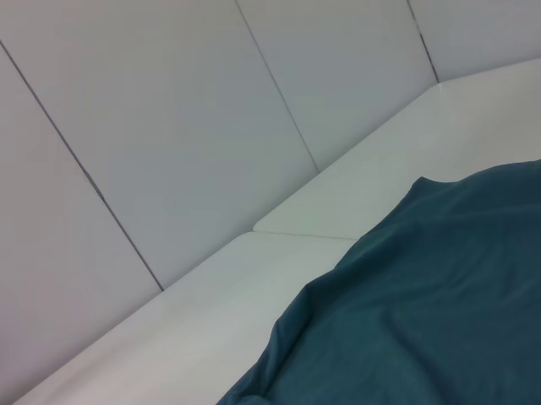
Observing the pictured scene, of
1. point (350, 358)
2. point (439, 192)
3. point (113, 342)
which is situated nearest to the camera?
point (350, 358)

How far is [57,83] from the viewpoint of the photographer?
29.82 inches

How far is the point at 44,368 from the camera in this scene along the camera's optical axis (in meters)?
0.761

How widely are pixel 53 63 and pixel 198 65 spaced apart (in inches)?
8.98

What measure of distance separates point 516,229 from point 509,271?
6.6 centimetres

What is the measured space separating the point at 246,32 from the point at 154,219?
37.1cm

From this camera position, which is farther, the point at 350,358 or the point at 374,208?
the point at 374,208

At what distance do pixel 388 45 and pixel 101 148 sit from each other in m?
0.643

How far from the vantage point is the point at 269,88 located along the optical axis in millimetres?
952

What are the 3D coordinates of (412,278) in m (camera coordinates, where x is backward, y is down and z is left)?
(-0.507, 0.072, -0.136)

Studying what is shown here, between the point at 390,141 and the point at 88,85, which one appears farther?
the point at 390,141

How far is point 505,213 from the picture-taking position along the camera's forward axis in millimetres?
524

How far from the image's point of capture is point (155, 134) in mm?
840

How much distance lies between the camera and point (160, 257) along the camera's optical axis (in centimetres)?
85.2

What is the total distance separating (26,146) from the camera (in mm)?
741

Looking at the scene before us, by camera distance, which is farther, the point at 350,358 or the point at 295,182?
the point at 295,182

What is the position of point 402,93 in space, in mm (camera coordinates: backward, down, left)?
(-1138, -248, -282)

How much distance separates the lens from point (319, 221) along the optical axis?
779mm

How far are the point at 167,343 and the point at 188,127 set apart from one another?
14.81 inches

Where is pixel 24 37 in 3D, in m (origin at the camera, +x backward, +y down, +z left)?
(-0.731, -0.238, 0.354)

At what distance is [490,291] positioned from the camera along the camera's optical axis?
0.435m

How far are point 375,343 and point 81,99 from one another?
0.579 meters

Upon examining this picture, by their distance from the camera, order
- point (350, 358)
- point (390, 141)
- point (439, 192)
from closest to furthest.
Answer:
1. point (350, 358)
2. point (439, 192)
3. point (390, 141)
